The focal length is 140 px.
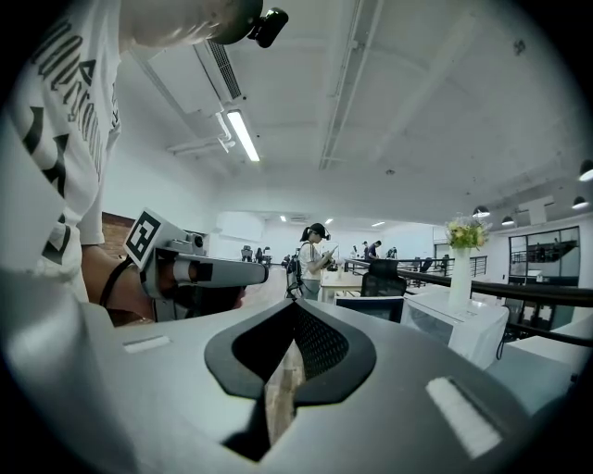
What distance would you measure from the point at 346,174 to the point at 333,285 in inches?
114.61

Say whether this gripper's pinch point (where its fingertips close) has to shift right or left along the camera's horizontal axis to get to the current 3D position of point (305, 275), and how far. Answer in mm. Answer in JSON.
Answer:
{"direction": "right", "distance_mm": 94}

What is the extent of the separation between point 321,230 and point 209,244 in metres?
3.23

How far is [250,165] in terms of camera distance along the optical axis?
335.8 centimetres

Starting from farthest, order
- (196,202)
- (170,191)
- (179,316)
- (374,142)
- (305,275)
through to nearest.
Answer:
(196,202)
(374,142)
(170,191)
(305,275)
(179,316)

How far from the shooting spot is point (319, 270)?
156.5 centimetres

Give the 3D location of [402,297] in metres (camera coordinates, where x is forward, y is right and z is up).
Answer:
(0.560, 0.515, -0.311)

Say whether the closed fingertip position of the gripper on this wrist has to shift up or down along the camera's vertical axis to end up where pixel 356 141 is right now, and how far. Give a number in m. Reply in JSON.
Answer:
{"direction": "up", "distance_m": 2.031}

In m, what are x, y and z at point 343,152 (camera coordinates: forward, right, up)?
(2.926, 1.069, 1.921)

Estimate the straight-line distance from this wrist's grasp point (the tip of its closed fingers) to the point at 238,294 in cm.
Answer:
11.4

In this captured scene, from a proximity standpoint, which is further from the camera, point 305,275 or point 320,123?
point 320,123

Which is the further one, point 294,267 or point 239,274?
point 294,267

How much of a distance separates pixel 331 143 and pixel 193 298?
10.691 feet

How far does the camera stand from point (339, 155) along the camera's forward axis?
3079 millimetres

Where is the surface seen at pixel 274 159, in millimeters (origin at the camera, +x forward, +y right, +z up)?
(3255, -571, 1874)

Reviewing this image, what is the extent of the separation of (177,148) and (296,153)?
2481 millimetres

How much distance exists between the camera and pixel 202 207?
3094 millimetres

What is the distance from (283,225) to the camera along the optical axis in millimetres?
4787

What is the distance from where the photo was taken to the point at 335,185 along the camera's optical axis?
135.61 inches

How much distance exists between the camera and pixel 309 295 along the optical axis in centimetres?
145.9

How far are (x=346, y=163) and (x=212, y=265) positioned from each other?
386.0 cm

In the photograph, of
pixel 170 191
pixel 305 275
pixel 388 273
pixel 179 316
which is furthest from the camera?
pixel 170 191

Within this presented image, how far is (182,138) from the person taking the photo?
1895 mm

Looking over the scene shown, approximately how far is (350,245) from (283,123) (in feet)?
12.72

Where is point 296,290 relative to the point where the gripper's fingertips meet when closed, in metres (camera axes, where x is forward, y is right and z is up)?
(1.433, 0.000, -0.587)

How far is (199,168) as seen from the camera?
275.4 cm

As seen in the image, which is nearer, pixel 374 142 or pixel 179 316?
pixel 179 316
